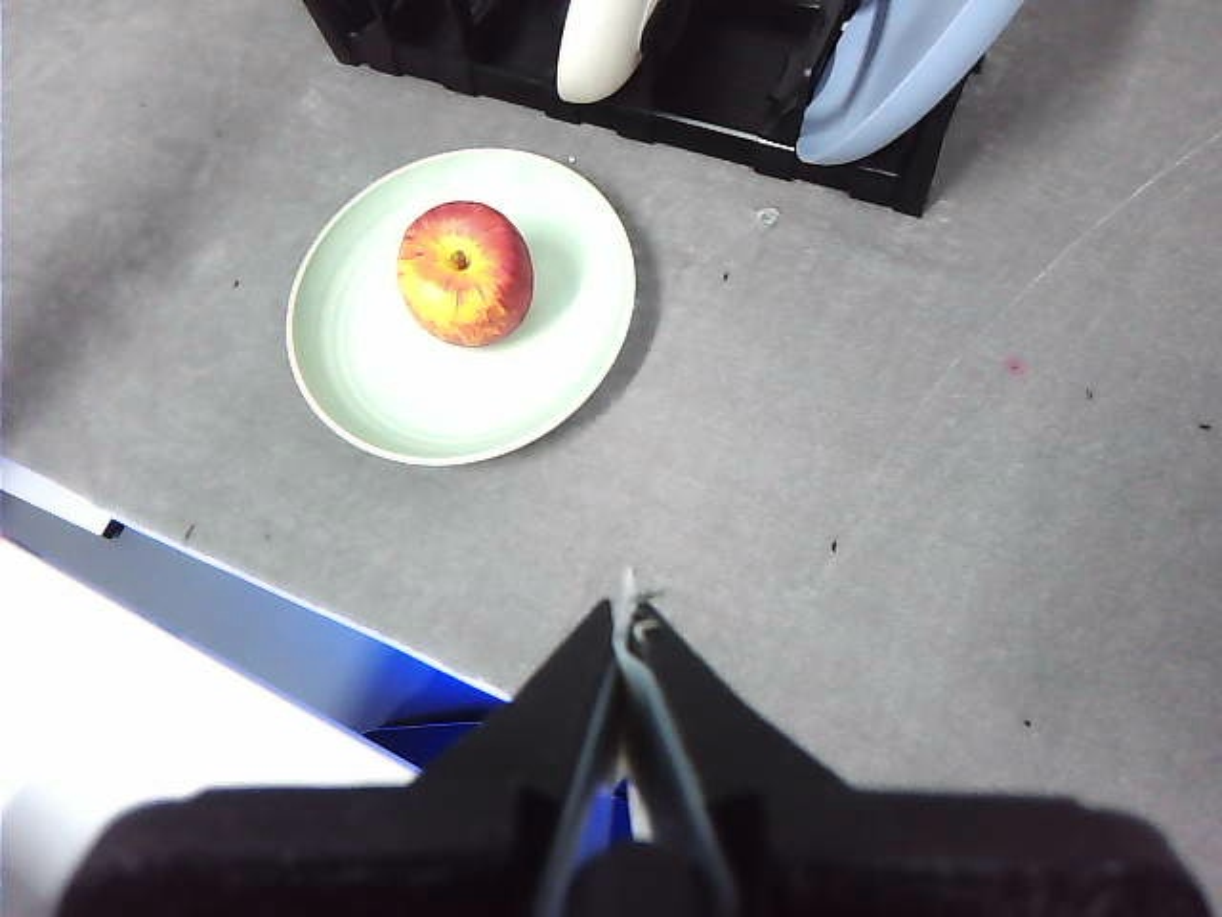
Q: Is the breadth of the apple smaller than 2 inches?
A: no
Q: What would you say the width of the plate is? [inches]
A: about 7.8 inches
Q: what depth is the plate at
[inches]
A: about 19.0 inches
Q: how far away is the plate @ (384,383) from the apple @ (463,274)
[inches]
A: about 3.4 inches
